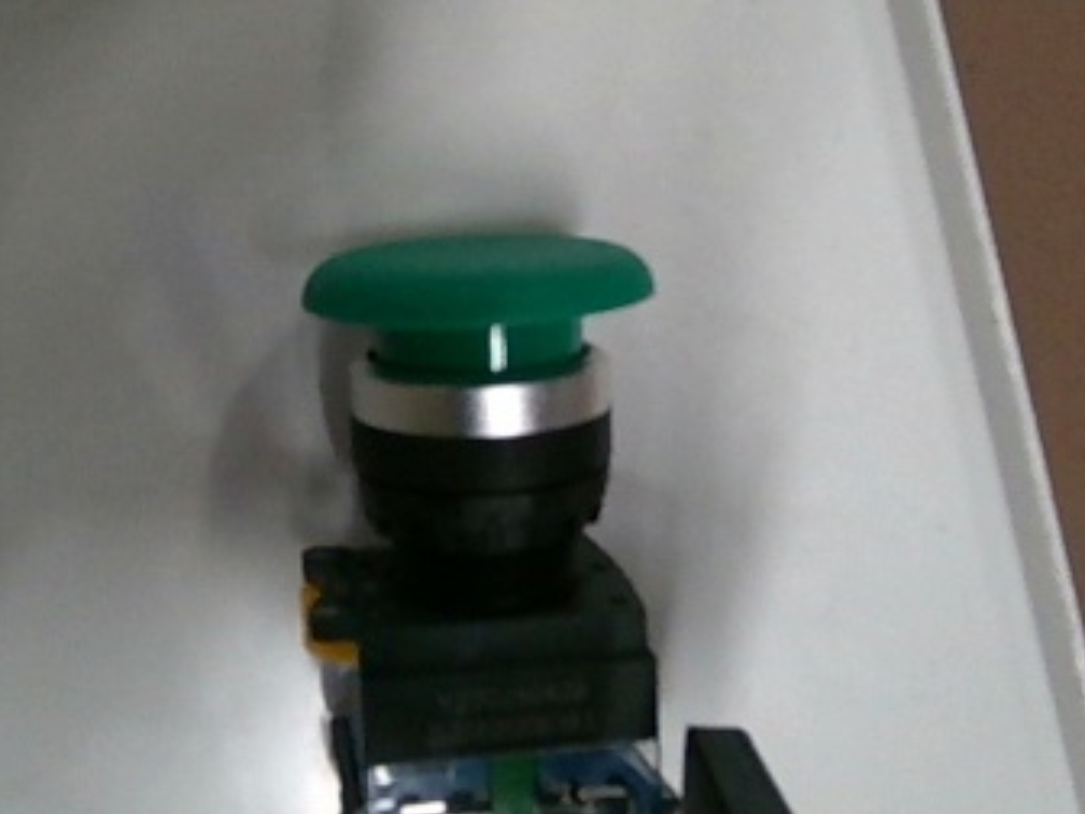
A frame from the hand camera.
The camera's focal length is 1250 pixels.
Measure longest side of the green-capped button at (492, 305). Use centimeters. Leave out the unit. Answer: 3.2
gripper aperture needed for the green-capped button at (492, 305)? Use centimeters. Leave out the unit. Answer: 1.6
